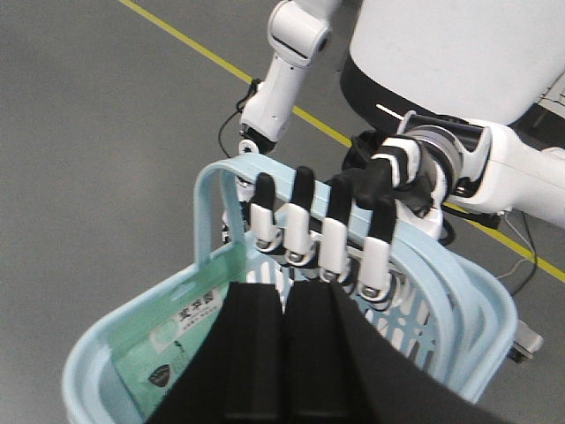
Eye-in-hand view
What's the camera's distance to point (416, 359)? Answer: 0.40 m
Judging by depth only, is point (116, 254) nearer to the viewer than point (410, 186)? Answer: Nope
the depth at point (375, 347)? Answer: 0.09 m
Tell me the distance from the viewpoint to point (41, 93). Answer: 1.74 m
Identify the one closer to the camera: point (214, 56) or point (169, 177). Answer: Point (169, 177)
What's the 3D distance point (375, 347) to point (169, 177)? Answer: 1.55 m
